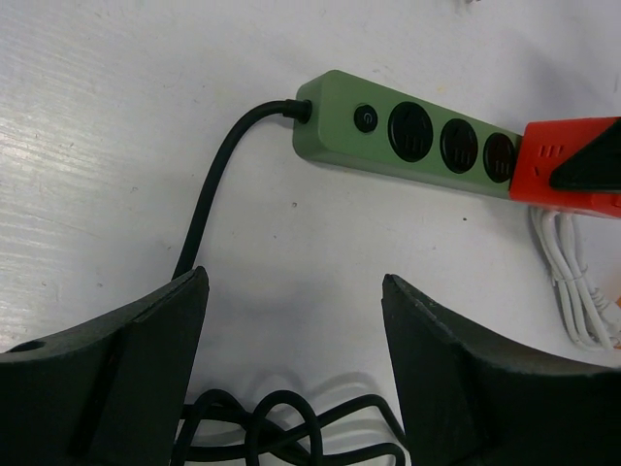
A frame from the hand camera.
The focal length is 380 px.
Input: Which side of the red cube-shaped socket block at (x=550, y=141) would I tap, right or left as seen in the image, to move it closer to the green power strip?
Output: right
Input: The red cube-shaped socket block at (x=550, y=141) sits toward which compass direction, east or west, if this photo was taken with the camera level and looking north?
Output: east
